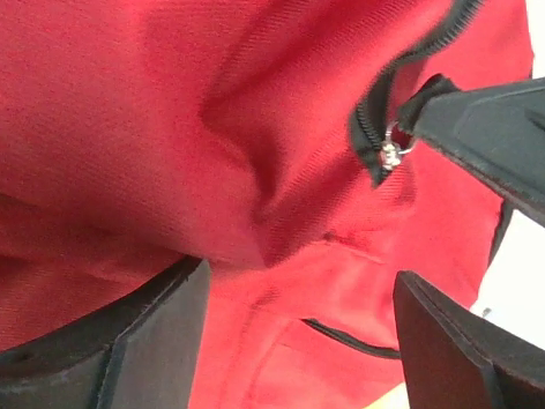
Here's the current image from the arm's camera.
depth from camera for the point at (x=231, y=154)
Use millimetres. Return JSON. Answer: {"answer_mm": 151}
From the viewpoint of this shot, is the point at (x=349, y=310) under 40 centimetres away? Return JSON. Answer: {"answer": true}
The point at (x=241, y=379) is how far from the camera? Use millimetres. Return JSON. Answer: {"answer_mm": 193}
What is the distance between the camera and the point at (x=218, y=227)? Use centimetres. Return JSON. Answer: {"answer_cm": 14.7}
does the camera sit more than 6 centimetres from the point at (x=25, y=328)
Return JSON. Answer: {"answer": true}
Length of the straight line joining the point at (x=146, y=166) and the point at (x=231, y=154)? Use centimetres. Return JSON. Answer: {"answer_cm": 3.3}
